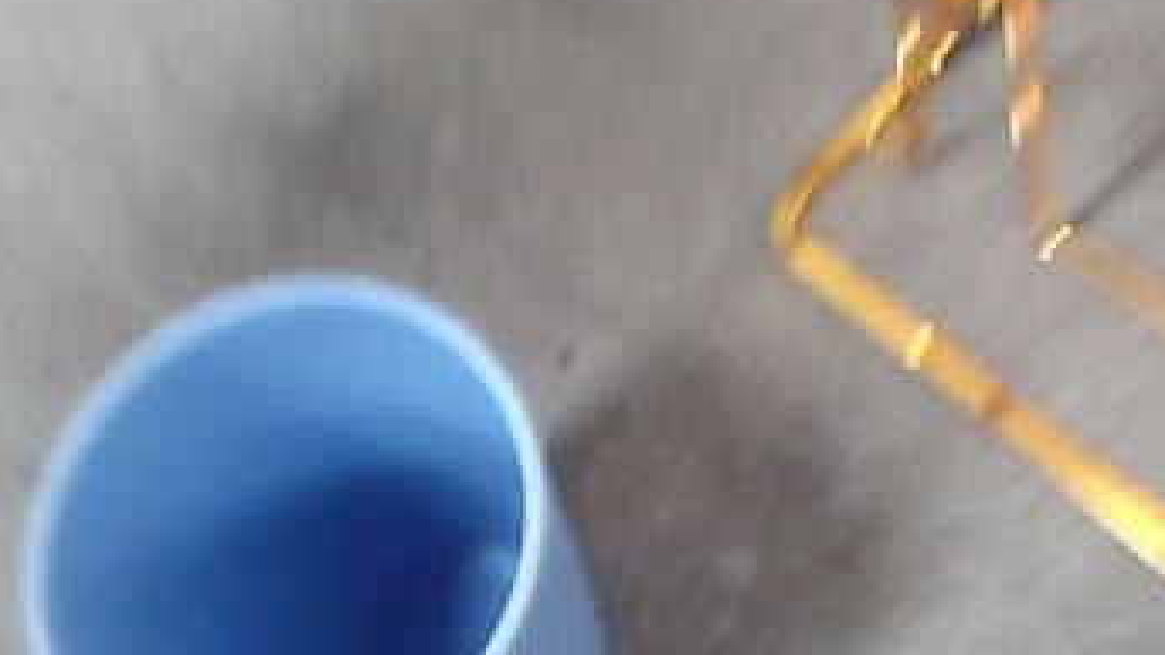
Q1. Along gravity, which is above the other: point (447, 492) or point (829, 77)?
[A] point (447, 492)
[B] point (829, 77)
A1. A

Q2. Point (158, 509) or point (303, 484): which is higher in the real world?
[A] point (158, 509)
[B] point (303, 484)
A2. A

